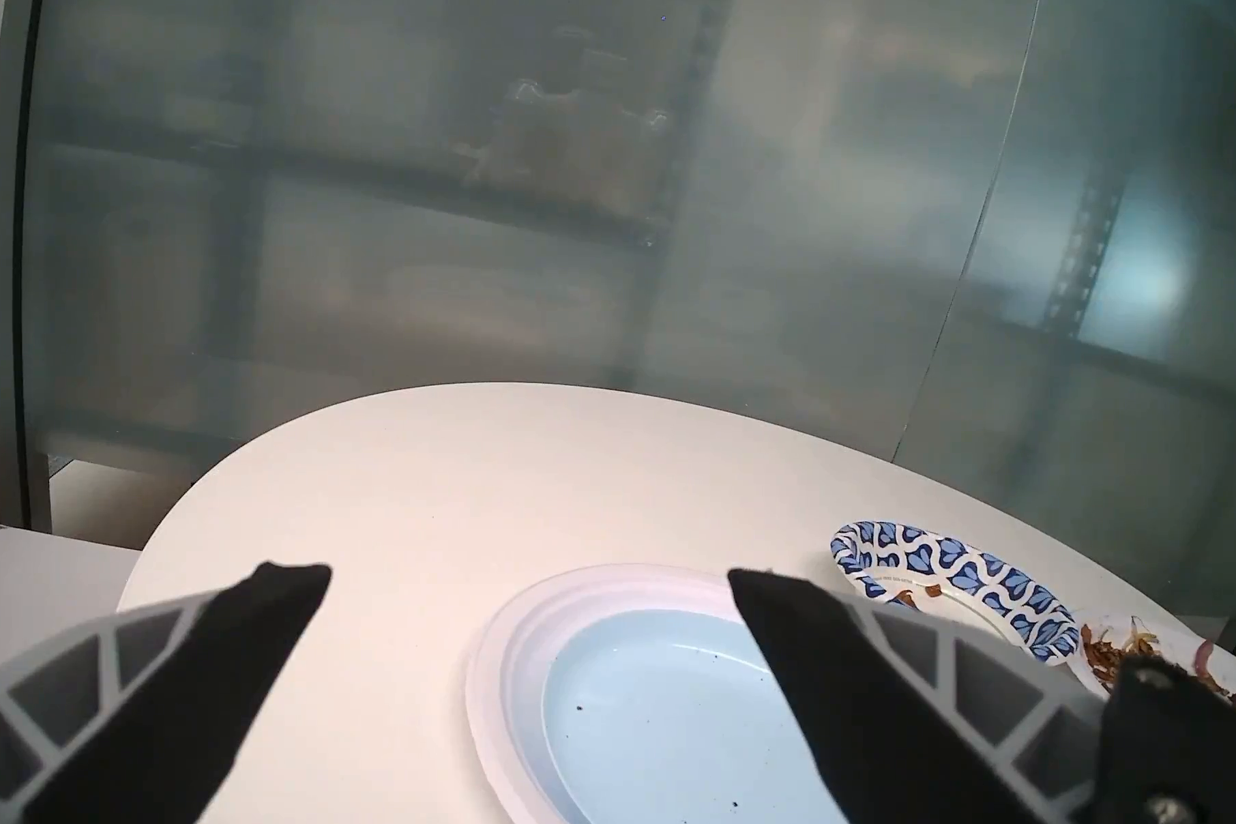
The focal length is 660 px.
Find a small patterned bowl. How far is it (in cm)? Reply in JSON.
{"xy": [890, 557], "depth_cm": 51.8}
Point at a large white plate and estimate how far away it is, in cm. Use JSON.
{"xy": [635, 730], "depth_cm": 30.8}
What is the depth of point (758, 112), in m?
0.857
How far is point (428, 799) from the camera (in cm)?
25.7
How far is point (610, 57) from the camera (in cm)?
82.6
